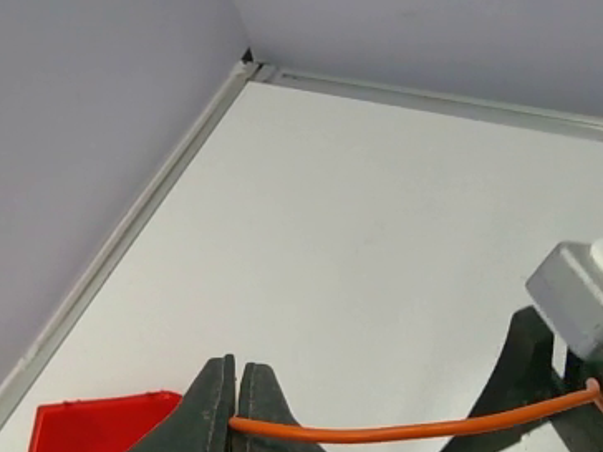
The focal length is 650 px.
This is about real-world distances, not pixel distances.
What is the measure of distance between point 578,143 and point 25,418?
69.7cm

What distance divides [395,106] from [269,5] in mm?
234

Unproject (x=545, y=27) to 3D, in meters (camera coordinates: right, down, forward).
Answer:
(0.270, -0.218, 0.761)

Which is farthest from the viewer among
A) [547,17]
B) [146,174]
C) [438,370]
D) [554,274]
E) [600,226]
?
[146,174]

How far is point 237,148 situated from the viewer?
883 millimetres

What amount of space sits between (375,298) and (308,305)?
0.235 ft

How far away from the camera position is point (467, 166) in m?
0.771

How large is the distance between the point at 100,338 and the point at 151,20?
398 mm

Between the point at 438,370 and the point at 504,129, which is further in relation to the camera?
the point at 504,129

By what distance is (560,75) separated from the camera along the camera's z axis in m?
0.796

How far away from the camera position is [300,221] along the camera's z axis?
779 mm

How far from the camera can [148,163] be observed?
88.1 cm

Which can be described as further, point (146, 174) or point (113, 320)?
point (146, 174)

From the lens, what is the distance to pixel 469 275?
0.680 metres

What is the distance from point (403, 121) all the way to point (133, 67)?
342 mm

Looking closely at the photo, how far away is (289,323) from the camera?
0.693 m

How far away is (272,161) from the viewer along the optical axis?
2.794 ft

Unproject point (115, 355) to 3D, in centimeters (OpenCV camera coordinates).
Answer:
(-21.3, 14.7, 71.9)

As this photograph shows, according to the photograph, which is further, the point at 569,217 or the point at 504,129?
the point at 504,129

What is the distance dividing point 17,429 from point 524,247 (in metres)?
0.586

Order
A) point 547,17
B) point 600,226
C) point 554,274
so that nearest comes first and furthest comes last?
point 554,274
point 600,226
point 547,17

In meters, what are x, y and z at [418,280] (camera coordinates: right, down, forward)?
(0.122, 0.059, 0.690)

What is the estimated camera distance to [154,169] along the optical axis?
0.896m
